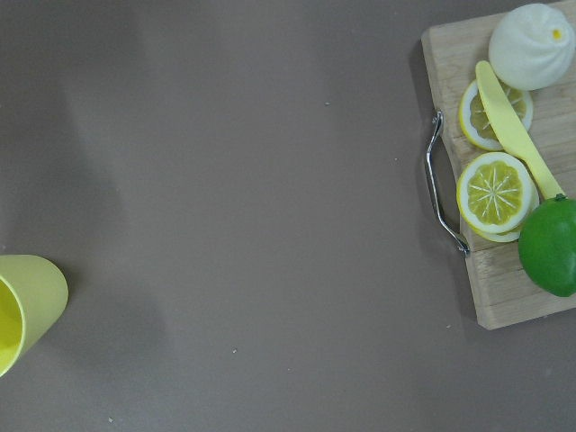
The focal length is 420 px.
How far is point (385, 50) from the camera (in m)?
0.33
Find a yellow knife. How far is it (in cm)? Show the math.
Location: (510, 132)
Endpoints: (498, 140), (523, 126)
Apparent size = √((523 − 498)² + (140 − 126)²) = 29 px
True size ≈ 2.2 cm
Depth = focal length × true size / apparent size = 420 × 2.2 / 29 = 31.9 cm
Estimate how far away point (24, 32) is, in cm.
30.3
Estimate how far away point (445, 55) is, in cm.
31.3
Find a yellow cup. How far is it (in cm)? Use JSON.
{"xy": [32, 283], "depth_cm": 26.0}
